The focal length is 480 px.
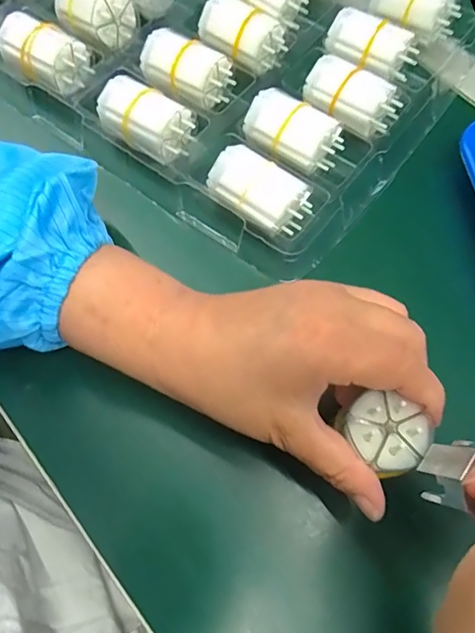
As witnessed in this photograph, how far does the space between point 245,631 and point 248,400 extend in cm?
29.3

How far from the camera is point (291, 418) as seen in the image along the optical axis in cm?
20.8

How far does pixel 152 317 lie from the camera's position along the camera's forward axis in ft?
0.74

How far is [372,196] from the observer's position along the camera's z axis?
332 mm

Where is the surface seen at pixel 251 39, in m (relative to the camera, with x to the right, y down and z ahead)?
(0.010, -0.203, 0.349)

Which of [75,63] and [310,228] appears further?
[75,63]

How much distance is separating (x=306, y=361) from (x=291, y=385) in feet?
0.04

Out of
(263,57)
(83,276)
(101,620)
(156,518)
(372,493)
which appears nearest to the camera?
(372,493)

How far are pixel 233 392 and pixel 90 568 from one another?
21.8cm

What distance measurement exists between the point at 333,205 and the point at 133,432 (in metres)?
0.26

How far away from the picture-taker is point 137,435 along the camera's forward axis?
16.80 inches

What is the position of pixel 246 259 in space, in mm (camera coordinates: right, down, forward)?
(6, -37, 313)

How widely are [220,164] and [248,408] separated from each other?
164 millimetres

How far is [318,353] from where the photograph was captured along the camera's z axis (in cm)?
19.3

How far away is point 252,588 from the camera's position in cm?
40.8

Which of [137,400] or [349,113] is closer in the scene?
[137,400]

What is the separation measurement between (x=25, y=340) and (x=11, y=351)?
3.2cm

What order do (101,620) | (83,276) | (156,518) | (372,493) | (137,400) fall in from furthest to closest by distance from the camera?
(156,518), (101,620), (137,400), (83,276), (372,493)

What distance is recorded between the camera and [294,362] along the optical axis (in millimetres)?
195

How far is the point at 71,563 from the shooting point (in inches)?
13.06

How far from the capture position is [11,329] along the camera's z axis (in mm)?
229

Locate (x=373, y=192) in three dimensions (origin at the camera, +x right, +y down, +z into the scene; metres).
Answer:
(0.096, -0.087, 0.333)

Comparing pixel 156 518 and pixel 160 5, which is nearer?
pixel 160 5
